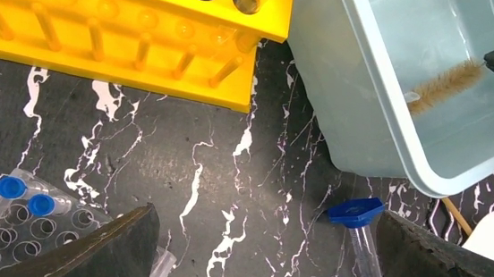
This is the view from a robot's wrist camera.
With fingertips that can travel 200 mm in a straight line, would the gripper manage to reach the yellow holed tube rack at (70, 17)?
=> no
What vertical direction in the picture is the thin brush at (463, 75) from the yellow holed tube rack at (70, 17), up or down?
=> down
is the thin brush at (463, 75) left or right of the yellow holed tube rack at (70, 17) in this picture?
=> right
